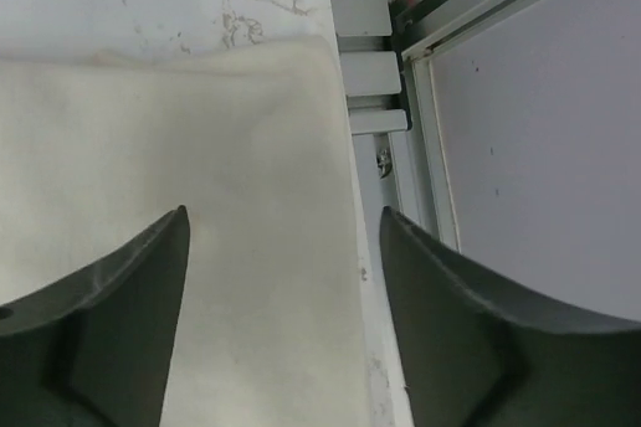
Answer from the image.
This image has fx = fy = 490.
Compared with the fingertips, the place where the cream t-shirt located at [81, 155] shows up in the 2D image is higher.
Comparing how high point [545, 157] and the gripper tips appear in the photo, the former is higher.
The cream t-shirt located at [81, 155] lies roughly 74 millimetres from the fingertips.
